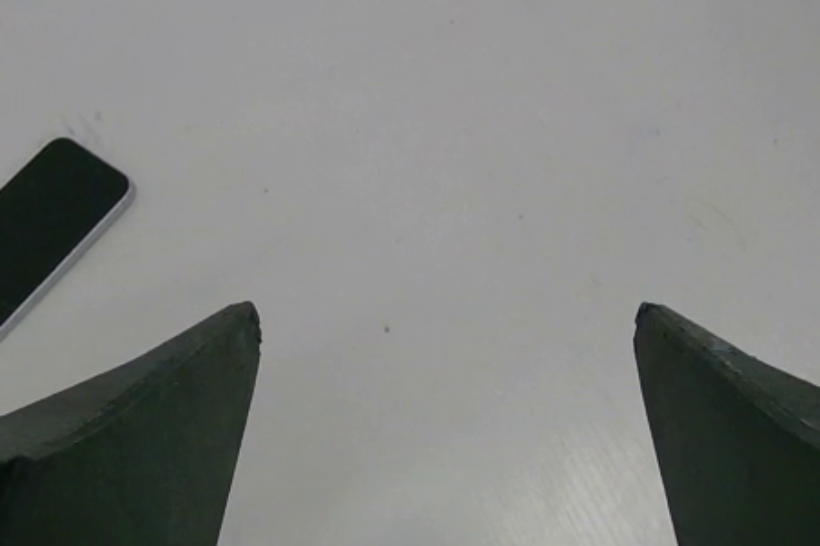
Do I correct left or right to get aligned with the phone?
left
